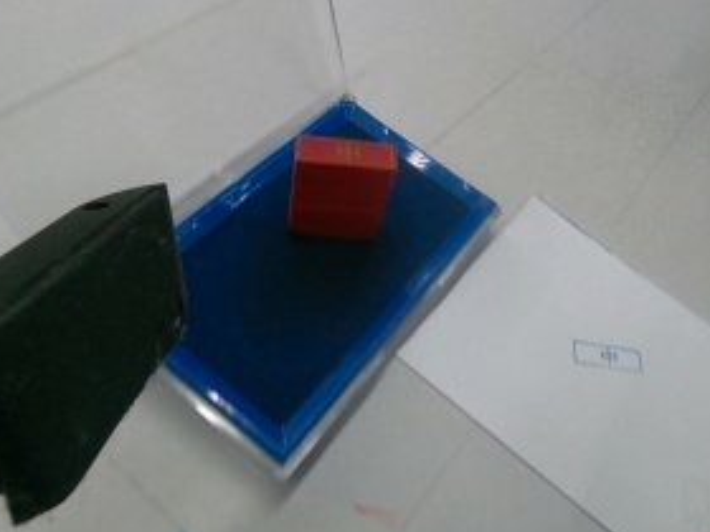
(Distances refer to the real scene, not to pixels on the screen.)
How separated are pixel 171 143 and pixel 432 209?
3.96 inches

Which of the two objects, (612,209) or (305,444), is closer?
(305,444)

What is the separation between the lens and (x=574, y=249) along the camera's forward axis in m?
0.240

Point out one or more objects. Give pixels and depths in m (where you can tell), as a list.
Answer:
- clear lid (110, 92)
- tray (262, 414): 0.172 m
- red block (341, 186): 0.181 m

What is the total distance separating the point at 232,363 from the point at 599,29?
0.312 m

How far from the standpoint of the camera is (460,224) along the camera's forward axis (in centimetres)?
22.1

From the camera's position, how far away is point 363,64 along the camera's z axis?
28.2 cm

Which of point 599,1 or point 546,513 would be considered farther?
point 599,1

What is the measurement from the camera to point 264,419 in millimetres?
171

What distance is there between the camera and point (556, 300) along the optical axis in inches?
8.86

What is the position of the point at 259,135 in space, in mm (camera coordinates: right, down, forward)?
(-39, -55, 236)

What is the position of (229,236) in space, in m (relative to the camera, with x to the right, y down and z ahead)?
(-0.044, -0.010, 0.203)

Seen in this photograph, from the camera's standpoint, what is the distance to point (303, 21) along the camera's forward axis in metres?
0.220

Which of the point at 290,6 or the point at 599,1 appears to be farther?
the point at 599,1

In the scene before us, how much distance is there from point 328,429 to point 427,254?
0.241 feet

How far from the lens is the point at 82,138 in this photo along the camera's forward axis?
0.572ft

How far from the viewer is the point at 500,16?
324 mm

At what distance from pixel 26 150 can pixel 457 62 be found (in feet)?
0.699
